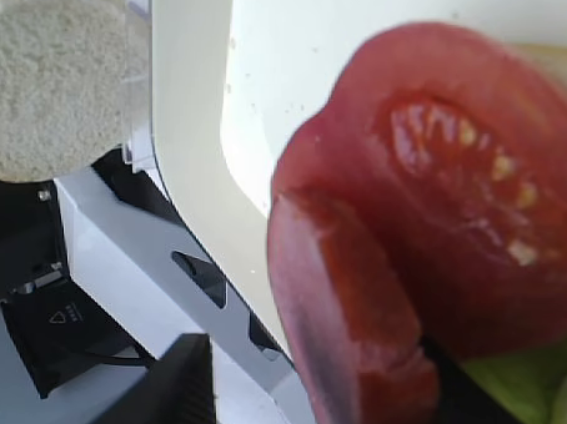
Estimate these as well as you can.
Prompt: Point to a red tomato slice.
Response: (491, 208)

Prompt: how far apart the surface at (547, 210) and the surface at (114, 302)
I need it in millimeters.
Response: 397 millimeters

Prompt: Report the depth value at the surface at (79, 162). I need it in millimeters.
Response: 266 millimeters

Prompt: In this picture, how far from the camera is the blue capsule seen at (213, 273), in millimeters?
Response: can't see any blue capsule

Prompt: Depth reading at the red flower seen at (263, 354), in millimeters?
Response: not found

